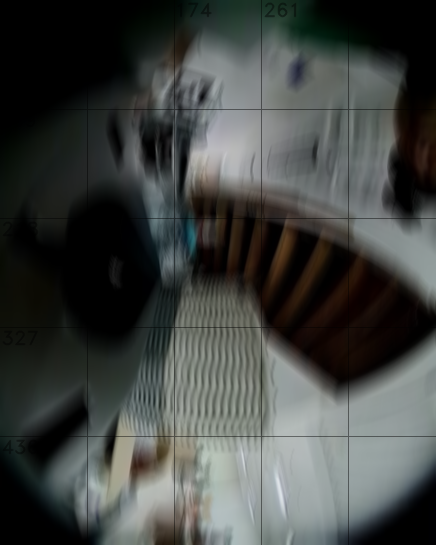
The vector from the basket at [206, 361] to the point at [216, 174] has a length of 674.2 cm.
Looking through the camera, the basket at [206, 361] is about 15.5 cm away.
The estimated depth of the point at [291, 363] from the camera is 116.7 cm.
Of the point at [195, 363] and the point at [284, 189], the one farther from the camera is the point at [284, 189].
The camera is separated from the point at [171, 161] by 14.7 cm.
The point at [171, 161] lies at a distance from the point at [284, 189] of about 284.8 cm.
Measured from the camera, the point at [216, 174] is 503.6 cm away.
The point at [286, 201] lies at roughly 139.4 cm from the camera.
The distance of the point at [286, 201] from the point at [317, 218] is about 53.1 cm.
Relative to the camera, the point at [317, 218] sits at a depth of 102.8 cm.
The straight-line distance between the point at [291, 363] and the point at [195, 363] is 158.6 cm.
